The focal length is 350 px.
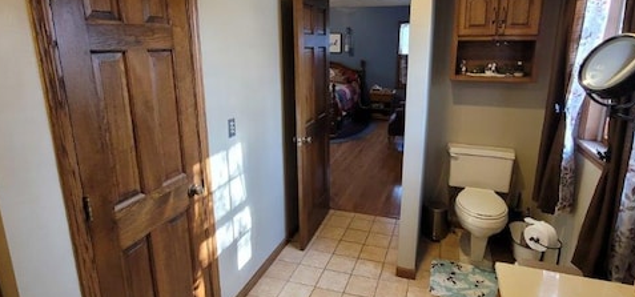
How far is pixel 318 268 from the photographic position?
2.64 meters

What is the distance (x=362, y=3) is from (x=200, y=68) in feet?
18.3

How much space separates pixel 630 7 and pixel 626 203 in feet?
2.71

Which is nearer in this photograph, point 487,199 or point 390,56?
point 487,199

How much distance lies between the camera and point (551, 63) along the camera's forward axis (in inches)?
96.8

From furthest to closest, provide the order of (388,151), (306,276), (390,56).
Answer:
(390,56), (388,151), (306,276)

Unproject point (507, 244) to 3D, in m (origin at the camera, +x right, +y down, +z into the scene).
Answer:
(1.55, 0.78, 2.82)

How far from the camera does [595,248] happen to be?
60.0 inches

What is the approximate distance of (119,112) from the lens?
1319 mm

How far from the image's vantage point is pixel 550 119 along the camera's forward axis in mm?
2283

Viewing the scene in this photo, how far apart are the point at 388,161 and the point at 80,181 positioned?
4023 mm

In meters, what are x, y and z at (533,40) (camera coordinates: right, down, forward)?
(1.58, -0.79, 2.45)

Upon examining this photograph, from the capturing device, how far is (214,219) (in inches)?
76.9

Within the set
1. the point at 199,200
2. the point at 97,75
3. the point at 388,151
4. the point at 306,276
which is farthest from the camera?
the point at 388,151

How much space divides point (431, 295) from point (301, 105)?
155cm

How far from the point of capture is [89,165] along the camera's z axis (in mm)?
1225

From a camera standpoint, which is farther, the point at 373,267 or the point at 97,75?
the point at 373,267

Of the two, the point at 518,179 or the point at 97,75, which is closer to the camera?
the point at 97,75

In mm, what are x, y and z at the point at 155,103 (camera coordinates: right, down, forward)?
(-670, -191, 1472)

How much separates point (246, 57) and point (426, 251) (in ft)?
6.64

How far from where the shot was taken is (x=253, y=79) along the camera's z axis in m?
2.18

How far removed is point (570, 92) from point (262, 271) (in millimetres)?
2347

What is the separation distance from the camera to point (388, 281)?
2.47 meters
